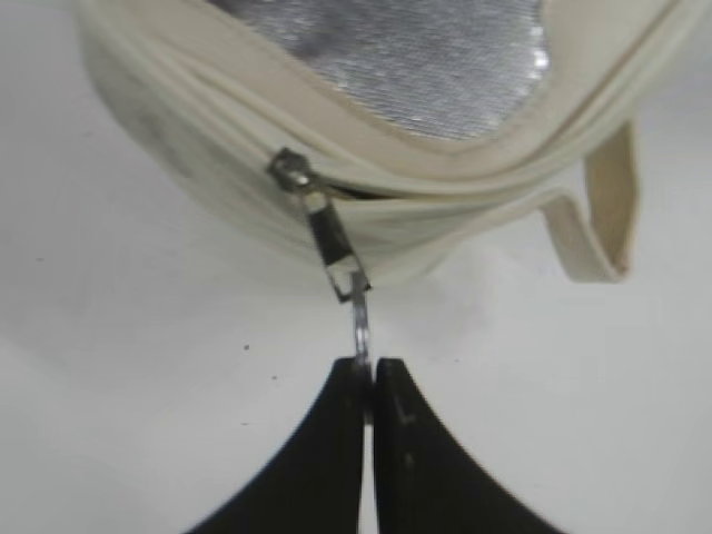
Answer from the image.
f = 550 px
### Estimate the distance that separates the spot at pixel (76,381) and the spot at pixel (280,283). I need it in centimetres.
10.6

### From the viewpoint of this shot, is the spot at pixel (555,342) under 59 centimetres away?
Yep

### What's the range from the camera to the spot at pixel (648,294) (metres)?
0.275

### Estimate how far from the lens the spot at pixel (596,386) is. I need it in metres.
0.262

